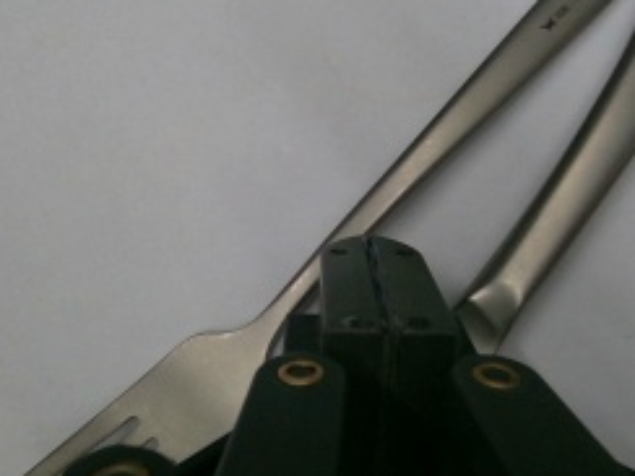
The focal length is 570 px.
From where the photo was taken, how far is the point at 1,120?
13.8 centimetres

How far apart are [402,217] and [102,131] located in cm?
7.3

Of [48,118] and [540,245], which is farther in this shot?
[48,118]

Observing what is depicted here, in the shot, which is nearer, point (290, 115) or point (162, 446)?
point (162, 446)

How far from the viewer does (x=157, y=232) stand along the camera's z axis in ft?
0.407

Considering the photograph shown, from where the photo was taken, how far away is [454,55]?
13.0 centimetres

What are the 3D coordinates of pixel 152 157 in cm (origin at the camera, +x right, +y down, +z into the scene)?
(-3.8, -1.9, 13.0)

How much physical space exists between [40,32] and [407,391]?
13.2 centimetres

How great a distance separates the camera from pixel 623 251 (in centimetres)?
11.4

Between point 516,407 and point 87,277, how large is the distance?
9.4 cm

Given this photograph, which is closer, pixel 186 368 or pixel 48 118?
pixel 186 368

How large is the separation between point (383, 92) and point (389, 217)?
30 mm

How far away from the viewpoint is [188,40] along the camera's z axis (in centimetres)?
13.9

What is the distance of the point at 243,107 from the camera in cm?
13.2

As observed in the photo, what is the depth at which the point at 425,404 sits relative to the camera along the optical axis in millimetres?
73

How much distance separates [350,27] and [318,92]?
0.019m

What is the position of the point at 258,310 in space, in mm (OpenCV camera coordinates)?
(-12, 15, 116)

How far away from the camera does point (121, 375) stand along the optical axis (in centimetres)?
11.5

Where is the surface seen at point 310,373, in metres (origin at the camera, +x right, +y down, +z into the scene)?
(-0.001, 0.016, 0.066)

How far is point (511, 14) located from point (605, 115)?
0.034 meters

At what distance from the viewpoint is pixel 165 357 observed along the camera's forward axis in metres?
0.115
